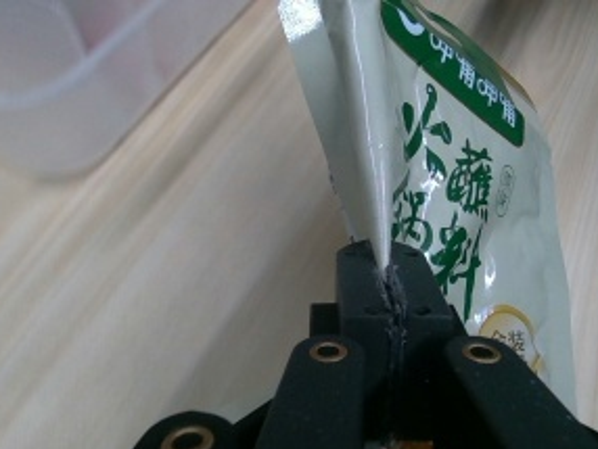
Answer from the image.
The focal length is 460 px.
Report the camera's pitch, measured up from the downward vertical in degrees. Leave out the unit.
30
